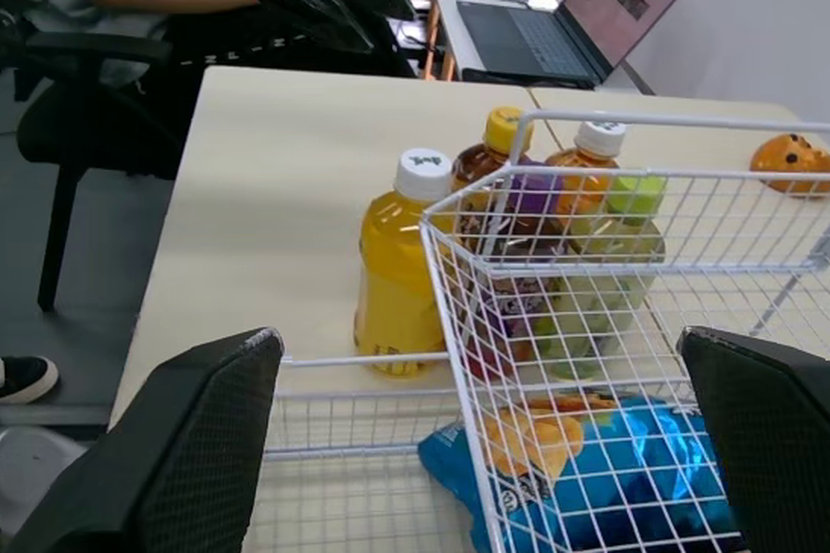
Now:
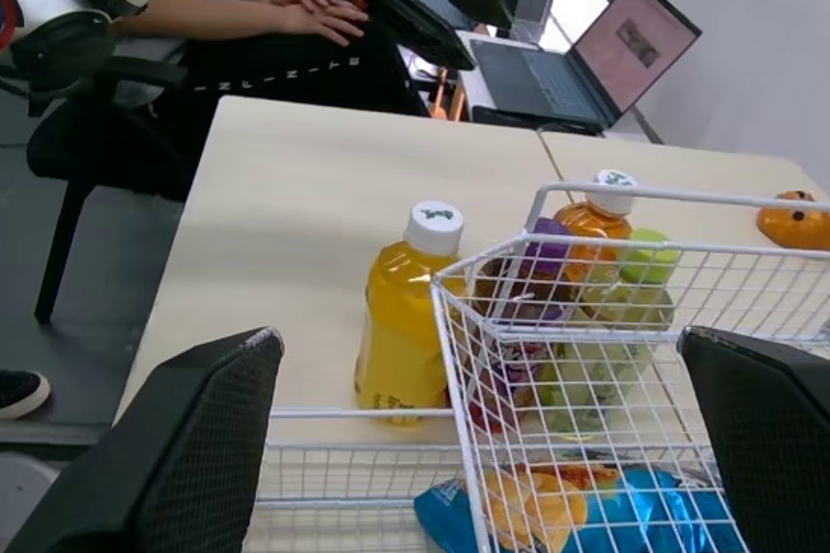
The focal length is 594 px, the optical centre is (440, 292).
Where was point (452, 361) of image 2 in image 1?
[442, 291]
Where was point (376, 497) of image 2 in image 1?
[380, 445]
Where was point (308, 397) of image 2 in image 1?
[310, 353]
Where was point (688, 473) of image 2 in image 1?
[685, 401]
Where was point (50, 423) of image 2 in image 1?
[61, 405]
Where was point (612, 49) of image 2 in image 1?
[602, 4]
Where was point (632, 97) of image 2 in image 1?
[623, 51]
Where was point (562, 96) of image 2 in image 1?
[552, 54]
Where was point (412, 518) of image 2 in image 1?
[417, 463]
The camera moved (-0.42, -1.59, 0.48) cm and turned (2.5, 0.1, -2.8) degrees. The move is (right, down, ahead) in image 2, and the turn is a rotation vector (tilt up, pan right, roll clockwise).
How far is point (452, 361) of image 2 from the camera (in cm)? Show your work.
In image 1: (442, 291)
Lens distortion: small
Corrected for the turn = (442, 291) rotated by (-2.5, -0.1, 2.8) degrees = (440, 317)
Shift in y = 317 − 361 = -44 px
Pixels from centre = 317 − 292 = 25 px
Depth = (focal length × move down − pixels from centre × move ahead) / shift = (594 × (-1.59) − 25 × 0.48) / (-44) = (-944.46 − 12) / (-44) = -956.46 / (-44) = 21.7 cm
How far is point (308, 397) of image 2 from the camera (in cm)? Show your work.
In image 1: (310, 353)
Lens distortion: small
Corrected for the turn = (310, 353) rotated by (-2.5, -0.1, 2.8) degrees = (305, 373)
Shift in y = 373 − 397 = -24 px
Pixels from centre = 373 − 292 = 81 px
Depth = (focal length × move down − pixels from centre × move ahead) / shift = (594 × (-1.59) − 81 × 0.48) / (-24) = (-944.46 − 38.88) / (-24) = -983.34 / (-24) = 41.0 cm
